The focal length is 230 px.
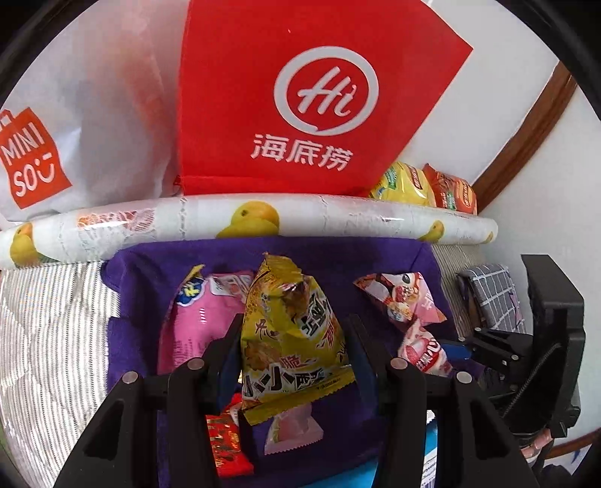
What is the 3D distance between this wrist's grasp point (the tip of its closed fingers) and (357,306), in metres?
0.12

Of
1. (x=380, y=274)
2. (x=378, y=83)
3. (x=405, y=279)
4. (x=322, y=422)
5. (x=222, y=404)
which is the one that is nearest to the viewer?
(x=222, y=404)

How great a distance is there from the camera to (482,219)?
349 millimetres

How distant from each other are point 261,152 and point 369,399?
0.20 m

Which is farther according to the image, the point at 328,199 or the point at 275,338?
the point at 328,199

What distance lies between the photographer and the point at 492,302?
0.916 ft

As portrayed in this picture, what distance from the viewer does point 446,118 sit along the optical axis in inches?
11.72

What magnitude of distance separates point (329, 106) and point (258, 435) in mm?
271

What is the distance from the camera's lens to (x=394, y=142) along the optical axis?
199mm

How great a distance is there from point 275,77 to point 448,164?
0.47 meters

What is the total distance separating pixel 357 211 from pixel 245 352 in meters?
0.18

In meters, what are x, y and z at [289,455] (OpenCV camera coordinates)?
(-0.006, 0.159, 0.139)

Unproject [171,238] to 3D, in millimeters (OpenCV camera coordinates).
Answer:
(-101, -18, 166)

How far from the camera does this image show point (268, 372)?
91 mm

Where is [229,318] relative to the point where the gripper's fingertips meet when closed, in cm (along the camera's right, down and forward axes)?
(-4.1, 0.1, 0.5)

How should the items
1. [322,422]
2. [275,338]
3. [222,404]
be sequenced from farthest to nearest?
[322,422]
[275,338]
[222,404]

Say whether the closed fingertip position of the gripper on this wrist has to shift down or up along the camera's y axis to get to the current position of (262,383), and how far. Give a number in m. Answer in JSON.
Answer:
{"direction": "down", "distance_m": 0.020}

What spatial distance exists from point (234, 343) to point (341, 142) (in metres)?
0.19

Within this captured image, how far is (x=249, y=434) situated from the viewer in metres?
0.14

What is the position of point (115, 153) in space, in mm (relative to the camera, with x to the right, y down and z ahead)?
(-147, -86, 128)

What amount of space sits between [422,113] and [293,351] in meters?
0.23

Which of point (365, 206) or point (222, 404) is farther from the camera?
point (365, 206)

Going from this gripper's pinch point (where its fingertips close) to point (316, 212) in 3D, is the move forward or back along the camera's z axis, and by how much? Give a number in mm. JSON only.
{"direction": "forward", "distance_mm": 73}

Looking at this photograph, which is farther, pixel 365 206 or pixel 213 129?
pixel 365 206

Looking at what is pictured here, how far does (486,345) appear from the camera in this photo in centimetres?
14.6

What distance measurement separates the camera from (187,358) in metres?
0.12

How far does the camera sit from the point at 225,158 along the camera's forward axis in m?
0.19
